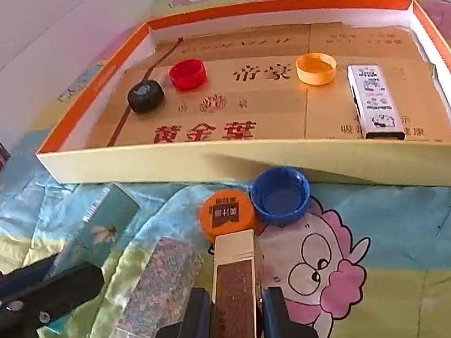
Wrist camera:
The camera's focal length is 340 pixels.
**Relative to the orange cap near 227,211, how far left/right, up/down and forward/back is the blue cap near 279,191, using the camera's directions? In cm, please.**
right 2.8, up 1.1 and forward 0.8

**Is the blue cap near 279,191 slimmer than 2 cm?**
no

